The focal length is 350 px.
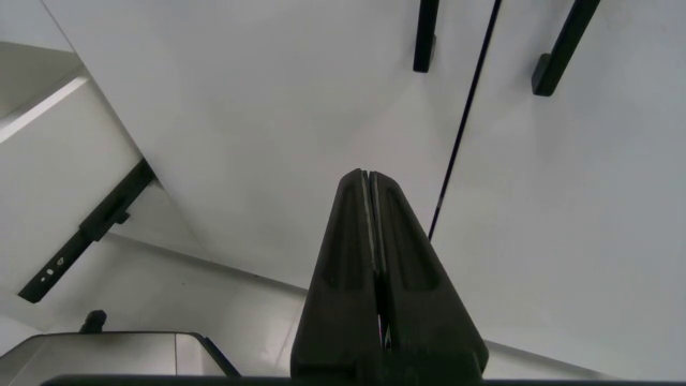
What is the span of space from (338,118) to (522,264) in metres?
0.252

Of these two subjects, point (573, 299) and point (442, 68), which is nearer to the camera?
point (442, 68)

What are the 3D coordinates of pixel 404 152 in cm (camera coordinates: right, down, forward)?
(5.6, -3.3, 31.2)

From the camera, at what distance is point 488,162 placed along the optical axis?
288 millimetres

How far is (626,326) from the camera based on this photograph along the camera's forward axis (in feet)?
1.317

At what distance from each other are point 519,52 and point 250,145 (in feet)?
0.880

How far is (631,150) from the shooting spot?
9.53 inches

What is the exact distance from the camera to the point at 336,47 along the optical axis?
258 millimetres

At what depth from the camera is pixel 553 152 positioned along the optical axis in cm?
26.2

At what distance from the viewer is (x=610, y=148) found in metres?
0.246

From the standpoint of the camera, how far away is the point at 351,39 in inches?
9.80

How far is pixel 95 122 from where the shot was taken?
1.381 ft

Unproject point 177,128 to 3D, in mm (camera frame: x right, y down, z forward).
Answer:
(-188, -71, 401)

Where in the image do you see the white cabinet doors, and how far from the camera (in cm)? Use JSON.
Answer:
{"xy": [268, 118], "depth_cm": 34.0}

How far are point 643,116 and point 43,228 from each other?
0.554 meters

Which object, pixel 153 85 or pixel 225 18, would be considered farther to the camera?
pixel 153 85

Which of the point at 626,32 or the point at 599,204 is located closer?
the point at 626,32

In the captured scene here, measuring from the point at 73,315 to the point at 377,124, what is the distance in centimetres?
76.3
